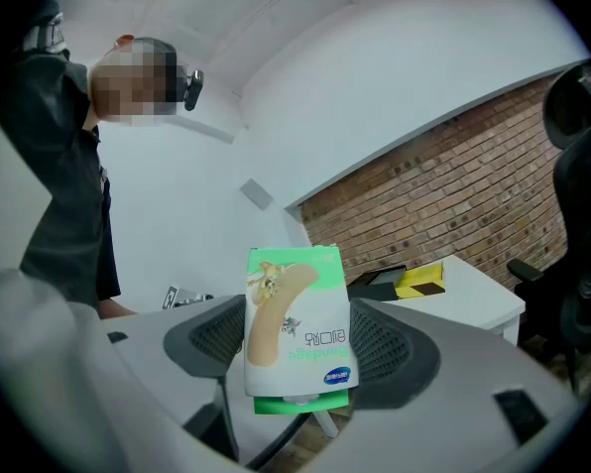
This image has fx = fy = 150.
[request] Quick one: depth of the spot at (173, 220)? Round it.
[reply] The spot at (173, 220) sits about 0.62 metres away.
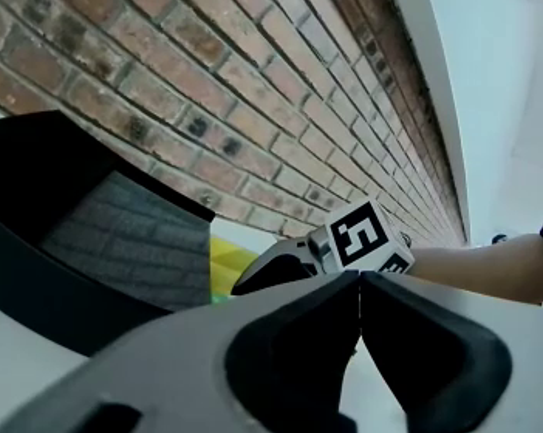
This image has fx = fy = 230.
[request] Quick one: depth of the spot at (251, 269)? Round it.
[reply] The spot at (251, 269) sits about 0.30 metres away.
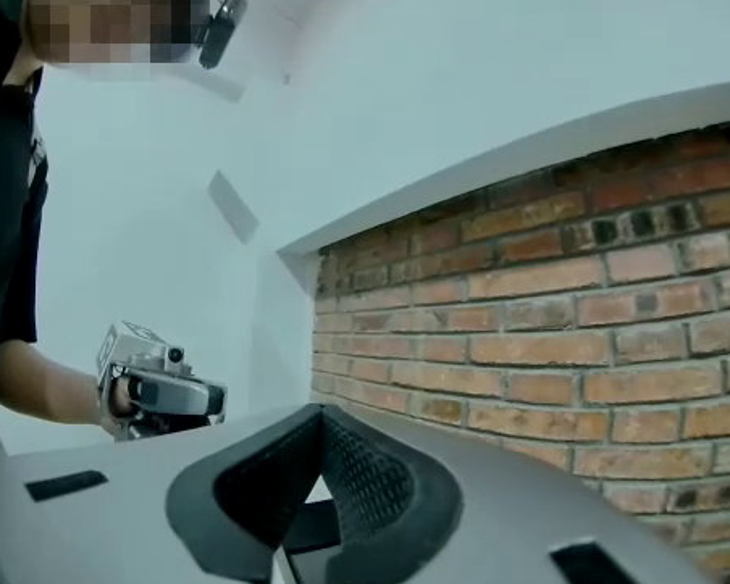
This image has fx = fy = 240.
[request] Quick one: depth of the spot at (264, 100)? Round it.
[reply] The spot at (264, 100) sits about 0.80 metres away.
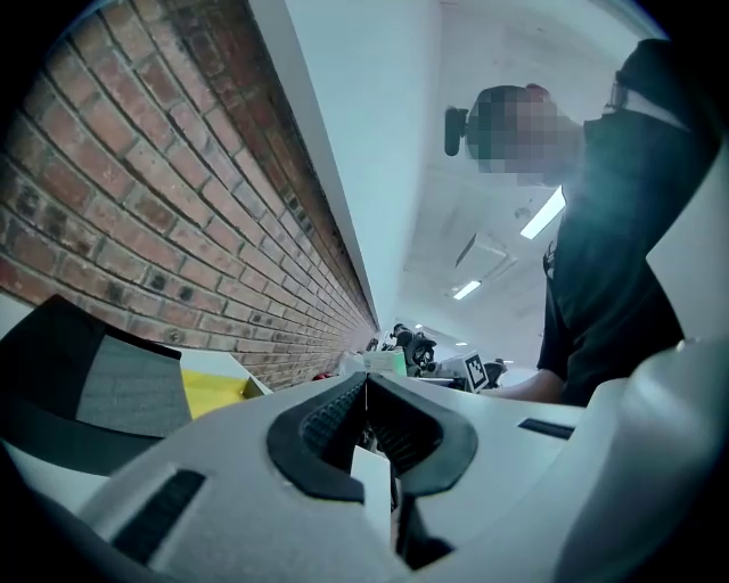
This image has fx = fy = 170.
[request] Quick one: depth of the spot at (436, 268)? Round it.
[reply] The spot at (436, 268) sits about 3.84 metres away.
